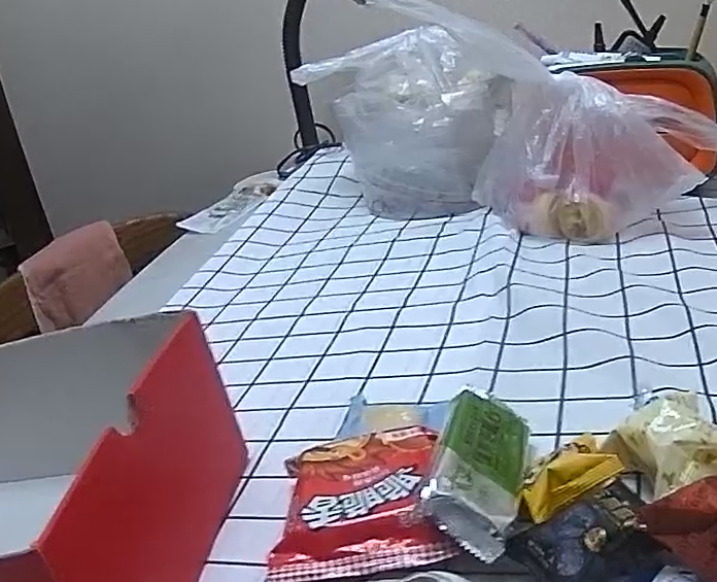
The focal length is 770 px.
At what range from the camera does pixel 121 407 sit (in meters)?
0.493

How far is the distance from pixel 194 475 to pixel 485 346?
0.243 meters

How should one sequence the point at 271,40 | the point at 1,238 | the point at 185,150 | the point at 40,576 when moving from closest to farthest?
1. the point at 40,576
2. the point at 271,40
3. the point at 185,150
4. the point at 1,238

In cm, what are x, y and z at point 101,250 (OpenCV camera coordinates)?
(-36.3, -6.8, 105.3)

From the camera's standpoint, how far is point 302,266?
80.0cm

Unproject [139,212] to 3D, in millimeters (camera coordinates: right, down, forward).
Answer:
(-409, -158, 1408)

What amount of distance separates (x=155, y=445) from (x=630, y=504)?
0.782 feet

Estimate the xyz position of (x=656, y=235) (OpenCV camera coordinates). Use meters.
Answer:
(0.271, -0.060, 0.670)

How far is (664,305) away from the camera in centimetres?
54.3

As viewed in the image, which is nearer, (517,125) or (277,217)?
(517,125)

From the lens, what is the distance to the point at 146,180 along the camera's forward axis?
54.30 inches

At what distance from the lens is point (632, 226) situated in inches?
26.87

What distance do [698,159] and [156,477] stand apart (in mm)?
616

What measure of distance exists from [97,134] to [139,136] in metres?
0.091

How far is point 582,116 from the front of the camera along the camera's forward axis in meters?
0.671

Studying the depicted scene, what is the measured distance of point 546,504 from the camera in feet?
1.171

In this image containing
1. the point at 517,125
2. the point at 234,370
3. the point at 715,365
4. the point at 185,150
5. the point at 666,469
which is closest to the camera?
the point at 666,469

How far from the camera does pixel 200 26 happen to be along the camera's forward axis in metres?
1.241

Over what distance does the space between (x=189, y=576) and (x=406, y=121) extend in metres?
0.580

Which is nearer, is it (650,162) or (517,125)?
(650,162)

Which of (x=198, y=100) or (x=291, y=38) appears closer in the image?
(x=291, y=38)

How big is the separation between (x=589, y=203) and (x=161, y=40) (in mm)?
877

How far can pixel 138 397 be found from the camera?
37.3 cm
